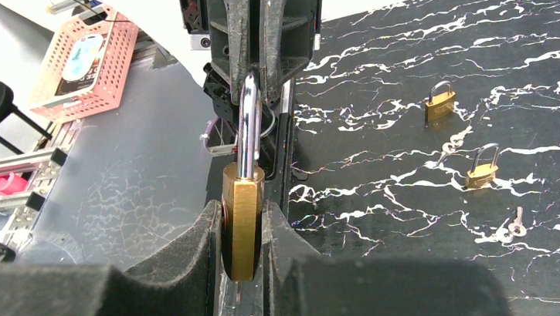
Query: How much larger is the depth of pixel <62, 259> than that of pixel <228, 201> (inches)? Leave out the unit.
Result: 16.1
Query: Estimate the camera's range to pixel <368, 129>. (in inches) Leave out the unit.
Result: 19.0
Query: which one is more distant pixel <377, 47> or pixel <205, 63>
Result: pixel <377, 47>
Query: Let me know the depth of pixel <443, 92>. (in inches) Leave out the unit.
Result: 18.7
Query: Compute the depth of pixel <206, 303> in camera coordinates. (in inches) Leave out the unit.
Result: 2.9
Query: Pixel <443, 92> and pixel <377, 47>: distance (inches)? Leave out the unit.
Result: 5.8
